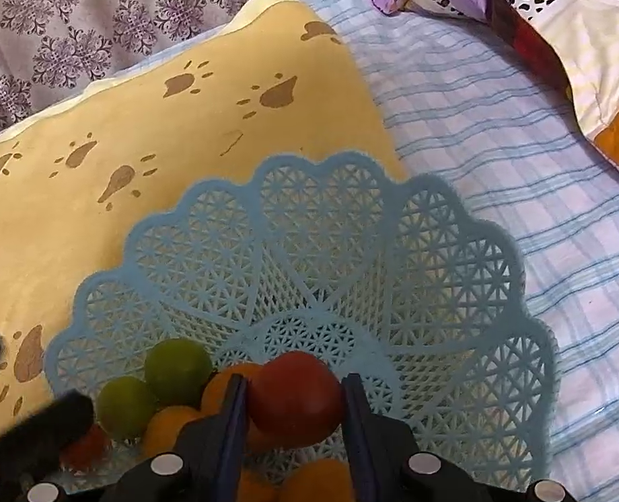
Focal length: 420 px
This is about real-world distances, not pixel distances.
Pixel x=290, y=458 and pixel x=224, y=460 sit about 0.091 m from each other.
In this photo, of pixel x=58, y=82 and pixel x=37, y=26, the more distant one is pixel x=58, y=82.
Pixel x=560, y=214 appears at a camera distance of 0.209 m.
